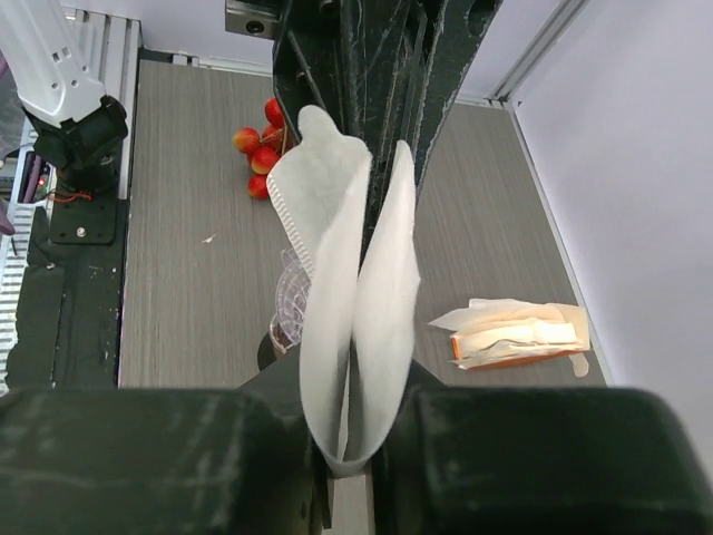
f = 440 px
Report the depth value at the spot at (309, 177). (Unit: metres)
0.123
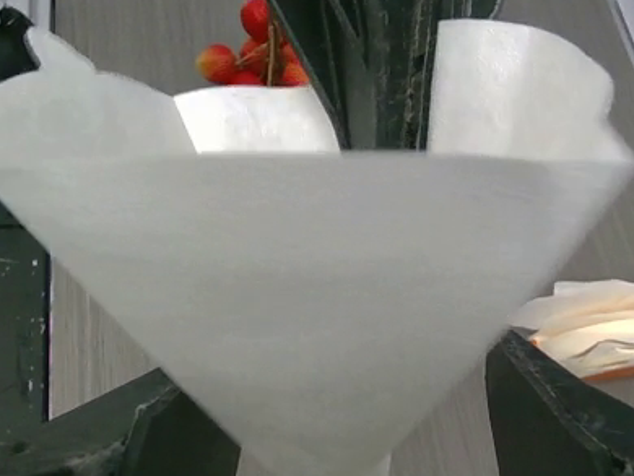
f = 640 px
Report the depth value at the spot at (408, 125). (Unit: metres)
0.125
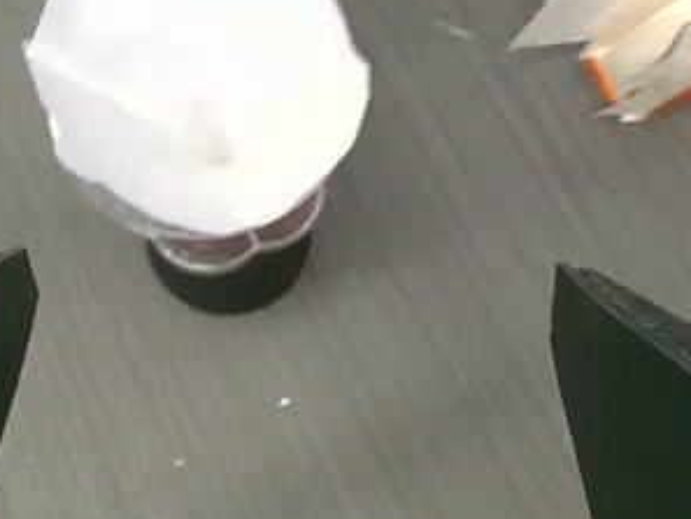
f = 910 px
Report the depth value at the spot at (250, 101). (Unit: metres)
0.293
